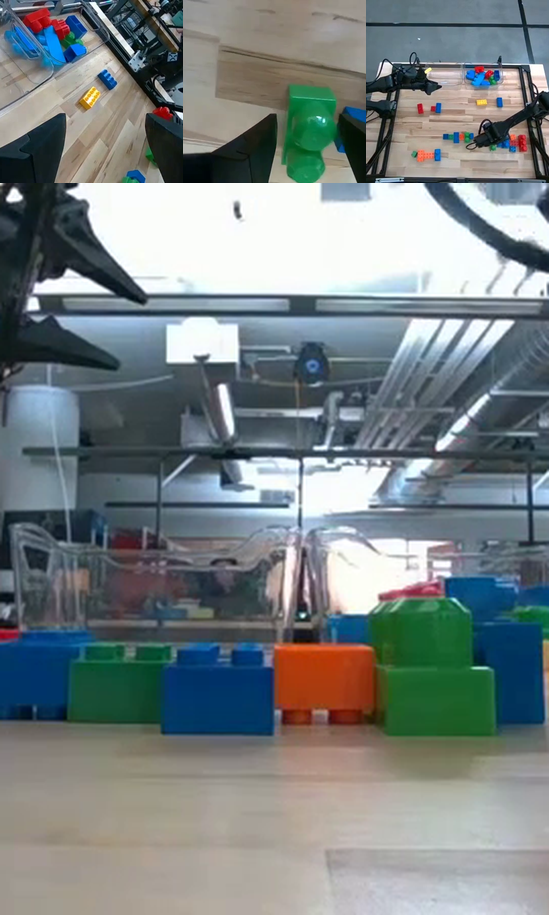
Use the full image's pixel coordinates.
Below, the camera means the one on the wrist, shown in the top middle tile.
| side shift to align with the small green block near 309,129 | 0.2 cm left |
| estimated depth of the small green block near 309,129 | 9.5 cm |
